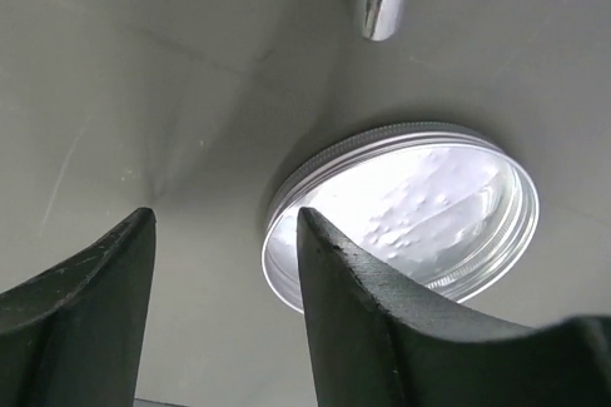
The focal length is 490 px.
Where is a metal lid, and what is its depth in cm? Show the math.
Pixel: (428, 197)
Endpoints: (268, 222), (538, 206)
Size in pixels = √((538 - 268)² + (222 - 206)²) = 270 px
Physical size ≈ 8.9 cm
Depth = focal length · physical size / size in pixels = 490 · 8.9 / 270 = 16.2 cm
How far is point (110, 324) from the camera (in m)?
0.099
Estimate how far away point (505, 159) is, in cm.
14.1
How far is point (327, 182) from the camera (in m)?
0.147
